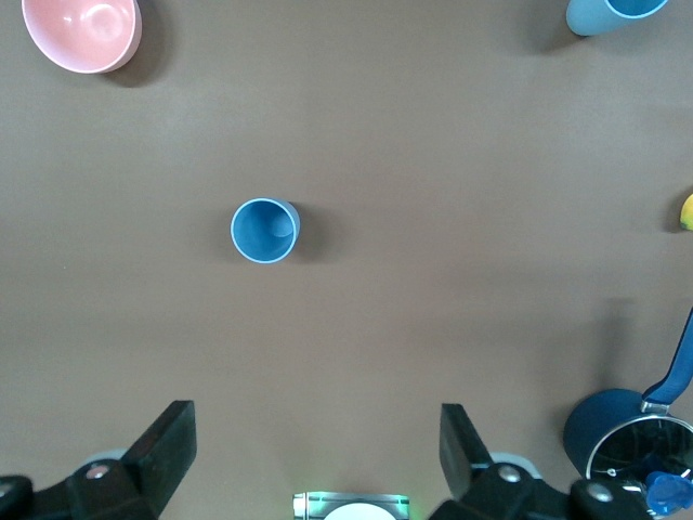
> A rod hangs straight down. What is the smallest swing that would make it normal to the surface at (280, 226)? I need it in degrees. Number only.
7
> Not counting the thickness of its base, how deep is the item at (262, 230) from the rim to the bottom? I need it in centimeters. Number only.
10.2
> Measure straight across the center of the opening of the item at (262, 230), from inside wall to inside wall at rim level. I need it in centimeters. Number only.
7.2
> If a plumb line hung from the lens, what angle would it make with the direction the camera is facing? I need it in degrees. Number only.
13
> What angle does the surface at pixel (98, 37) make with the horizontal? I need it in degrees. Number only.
8
